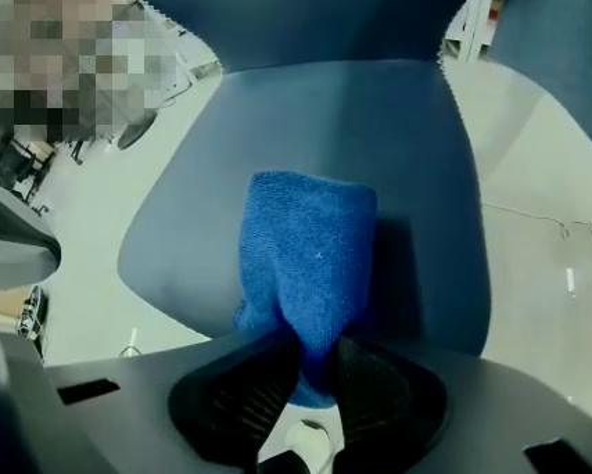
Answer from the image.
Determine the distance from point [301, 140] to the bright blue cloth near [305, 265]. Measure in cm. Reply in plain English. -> The vector from point [301, 140] to the bright blue cloth near [305, 265] has a length of 15.4 cm.
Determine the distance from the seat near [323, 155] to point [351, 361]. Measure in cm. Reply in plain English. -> The vector from the seat near [323, 155] to point [351, 361] has a length of 17.1 cm.
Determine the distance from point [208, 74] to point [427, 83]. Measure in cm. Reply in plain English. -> The vector from point [208, 74] to point [427, 83] has a length of 189.0 cm.
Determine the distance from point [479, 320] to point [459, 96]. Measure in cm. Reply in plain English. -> The vector from point [479, 320] to point [459, 96] has a length of 112.5 cm.
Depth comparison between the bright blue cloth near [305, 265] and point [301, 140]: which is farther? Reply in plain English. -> For the bright blue cloth near [305, 265] versus point [301, 140], the deeper object is point [301, 140].
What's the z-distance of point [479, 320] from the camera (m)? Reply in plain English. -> Point [479, 320] sits 0.108 m from the camera.
